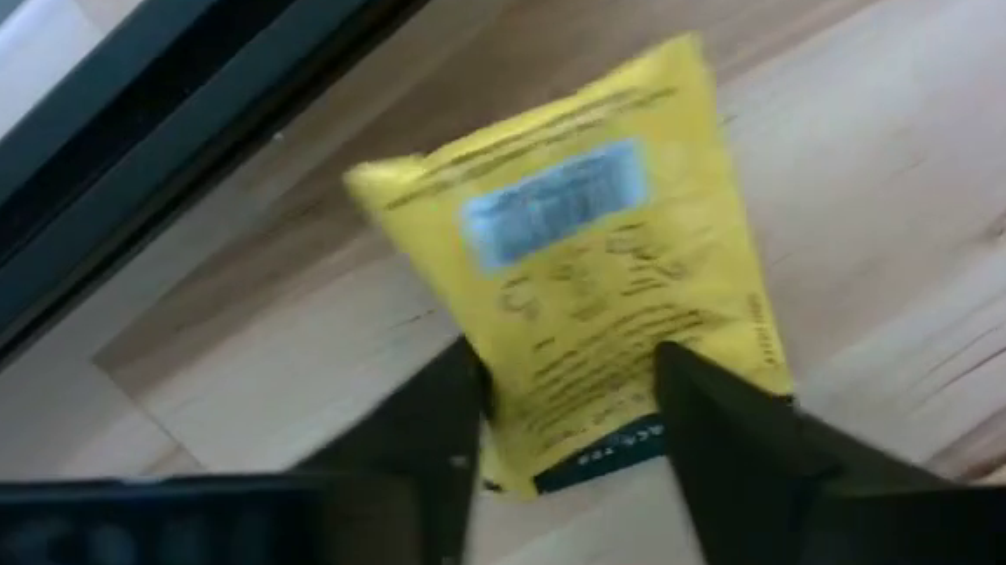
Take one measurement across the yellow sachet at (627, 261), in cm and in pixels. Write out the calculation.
Real span ≈ 4.6 cm
Endpoints: (461, 328), (745, 214)
Span in the image = √((745 − 461)² + (328 − 214)²) = 306 px
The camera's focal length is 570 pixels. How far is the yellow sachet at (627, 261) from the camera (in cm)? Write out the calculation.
Distance from the camera = focal length × real span / span in the image = 570 × 4.6 / 306 = 8.6 cm
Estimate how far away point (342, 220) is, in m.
0.089
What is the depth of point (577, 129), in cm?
7.6
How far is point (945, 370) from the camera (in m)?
0.095
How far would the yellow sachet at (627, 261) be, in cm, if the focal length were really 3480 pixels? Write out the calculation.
Distance from the camera = focal length × real span / span in the image = 3480 × 4.6 / 306 = 52.3 cm
